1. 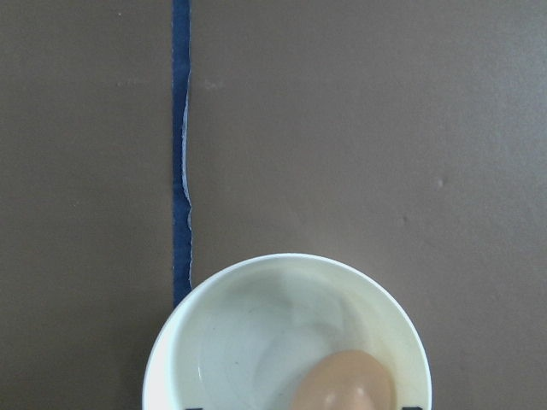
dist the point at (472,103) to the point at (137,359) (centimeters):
22
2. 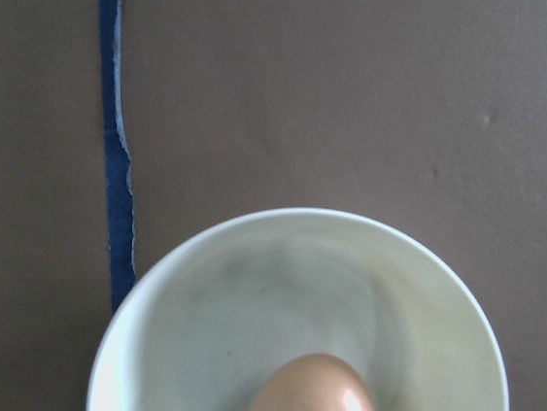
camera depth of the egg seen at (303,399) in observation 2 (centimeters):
15
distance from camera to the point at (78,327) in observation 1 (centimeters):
20
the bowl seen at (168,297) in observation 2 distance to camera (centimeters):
16
